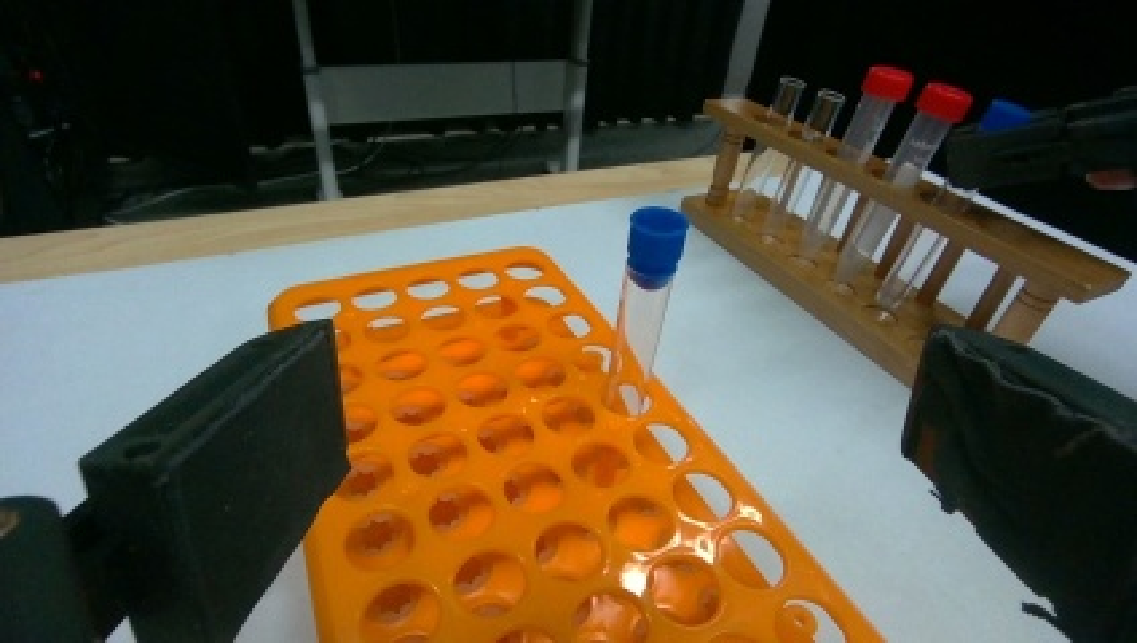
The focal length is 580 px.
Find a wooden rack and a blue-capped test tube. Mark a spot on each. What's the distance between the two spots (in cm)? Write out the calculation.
Wooden rack: pixel (1052, 269), depth ≈ 23.5 cm
Blue-capped test tube: pixel (658, 237), depth ≈ 15.8 cm
Difference across the image ≈ 17.3 cm
Depth difference = 23.5 - 15.8 = 7.7 cm
Straight-line distance = √(difference across the image² + depth difference²) = √(17.3² + 7.7²) = 18.9 cm
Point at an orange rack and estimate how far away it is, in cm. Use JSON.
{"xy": [534, 518], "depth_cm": 16.3}
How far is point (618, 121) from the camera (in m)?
2.501
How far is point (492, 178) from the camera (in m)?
1.963
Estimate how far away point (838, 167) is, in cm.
31.1
